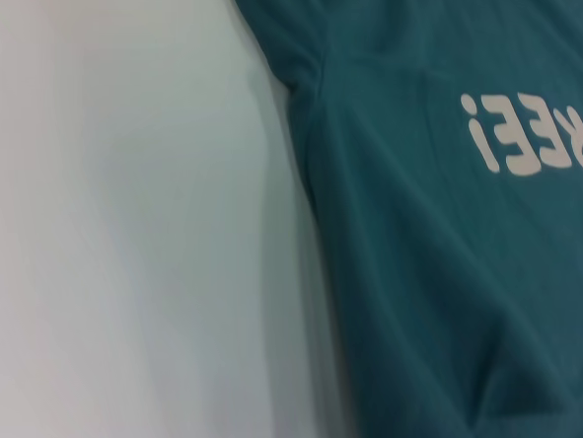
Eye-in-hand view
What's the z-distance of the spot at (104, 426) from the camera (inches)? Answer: Depth: 7.2 in.
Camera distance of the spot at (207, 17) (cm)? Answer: About 27.3 cm from the camera.
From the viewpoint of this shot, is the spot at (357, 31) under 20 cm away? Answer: nope
